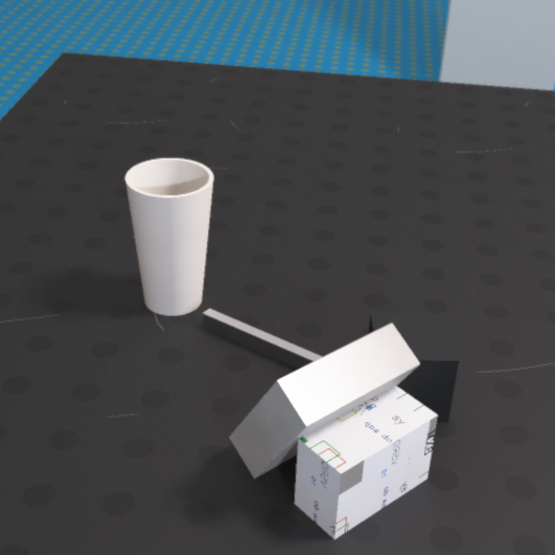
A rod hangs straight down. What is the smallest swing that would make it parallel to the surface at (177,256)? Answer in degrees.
5
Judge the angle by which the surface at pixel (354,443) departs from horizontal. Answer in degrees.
0
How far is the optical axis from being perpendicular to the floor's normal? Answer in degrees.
33
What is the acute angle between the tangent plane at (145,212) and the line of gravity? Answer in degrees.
5
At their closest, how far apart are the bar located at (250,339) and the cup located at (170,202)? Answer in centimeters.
2
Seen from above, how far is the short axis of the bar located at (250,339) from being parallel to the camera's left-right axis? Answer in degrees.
57
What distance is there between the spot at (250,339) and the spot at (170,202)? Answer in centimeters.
12
